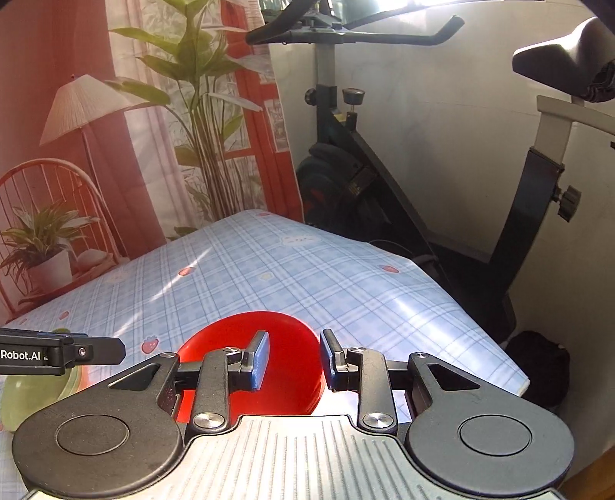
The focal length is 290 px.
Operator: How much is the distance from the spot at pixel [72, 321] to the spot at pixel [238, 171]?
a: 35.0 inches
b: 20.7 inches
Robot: b
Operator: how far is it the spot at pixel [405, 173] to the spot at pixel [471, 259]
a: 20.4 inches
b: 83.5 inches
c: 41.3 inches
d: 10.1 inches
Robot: a
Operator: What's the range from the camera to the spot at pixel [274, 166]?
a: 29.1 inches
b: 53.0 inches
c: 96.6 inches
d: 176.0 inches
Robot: a
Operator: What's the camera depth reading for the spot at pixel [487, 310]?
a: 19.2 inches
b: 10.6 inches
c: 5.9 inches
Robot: a
